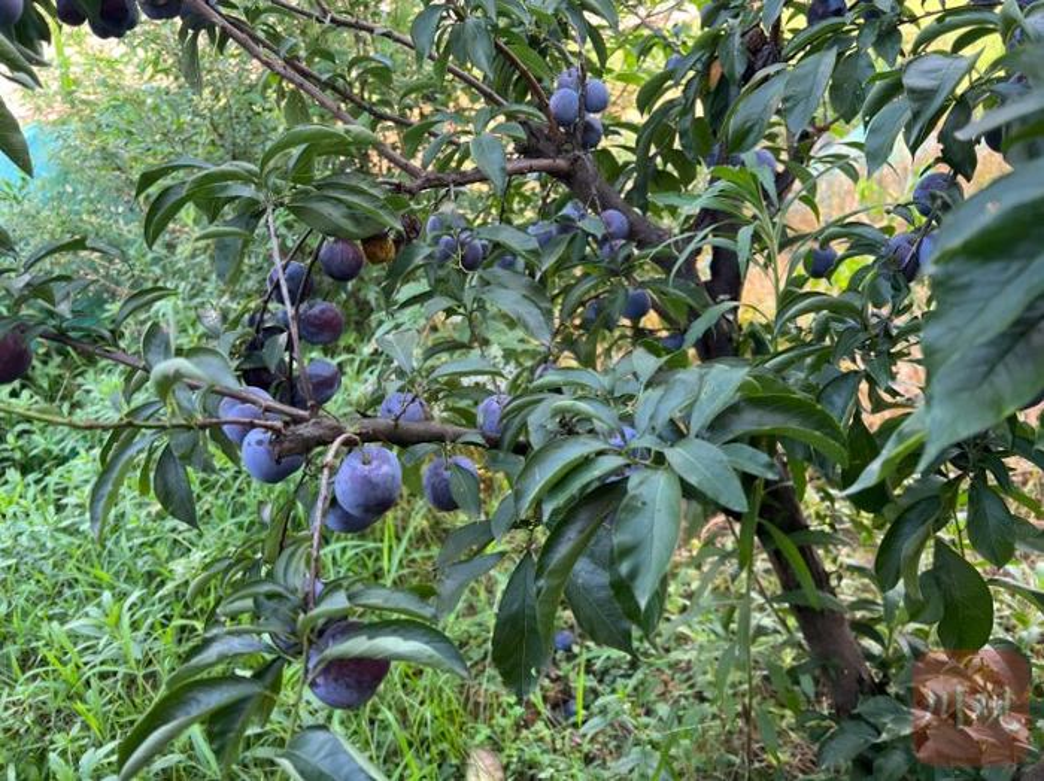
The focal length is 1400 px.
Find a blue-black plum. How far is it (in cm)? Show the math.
Position in the image: (343, 671)
Opposite edges: (325, 628), (360, 707)
Span in pixels = √((360 - 325)² + (707 - 628)²) = 86 px
True span ≈ 5.5 cm
Depth = focal length · true span / span in pixels = 1400 · 5.5 / 86 = 89.5 cm
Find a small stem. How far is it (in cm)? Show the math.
Position in the image: (290, 306)
Opposite edges: (267, 206), (309, 407)
Span in pixels = √((309 - 267)² + (407 - 206)²) = 205 px
True span ≈ 15.5 cm
Depth = focal length · true span / span in pixels = 1400 · 15.5 / 205 = 105.9 cm
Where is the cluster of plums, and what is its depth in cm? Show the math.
Position in the image: (907, 242)
Opposite edges: (813, 277), (962, 191)
Span in pixels = √((962 - 813)² + (277 - 191)²) = 172 px
True span ≈ 13.4 cm
Depth = focal length · true span / span in pixels = 1400 · 13.4 / 172 = 109.1 cm
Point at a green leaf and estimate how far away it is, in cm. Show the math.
Position in the image: (400, 646)
Opposite edges: (327, 649), (460, 652)
Span in pixels = √((460 - 327)² + (652 - 649)²) = 133 px
True span ≈ 7.7 cm
Depth = focal length · true span / span in pixels = 1400 · 7.7 / 133 = 81.1 cm
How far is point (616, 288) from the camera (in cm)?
132.3
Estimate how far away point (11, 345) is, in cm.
106.9
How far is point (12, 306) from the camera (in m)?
1.053
